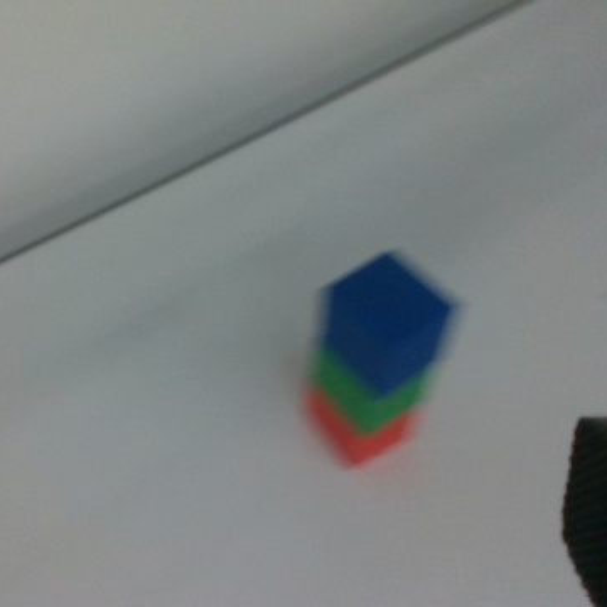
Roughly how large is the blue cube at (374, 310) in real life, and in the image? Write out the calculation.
Physical size: about 7.1 cm
Edge pixels: (341, 278), (430, 363)
Size in pixels = sqrt((430 - 341)^2 + (363 - 278)^2) = 123 px
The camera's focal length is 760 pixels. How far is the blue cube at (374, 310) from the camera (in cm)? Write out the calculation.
Distance = focal length * physical size / size in pixels = 760 * 7.1 / 123 = 43.9 cm
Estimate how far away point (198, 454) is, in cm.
50.4
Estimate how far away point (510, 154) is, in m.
0.707
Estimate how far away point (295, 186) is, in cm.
67.8
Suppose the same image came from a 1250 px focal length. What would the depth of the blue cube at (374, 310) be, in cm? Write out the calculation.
Distance = focal length * physical size / size in pixels = 1250 * 7.1 / 123 = 72.2 cm
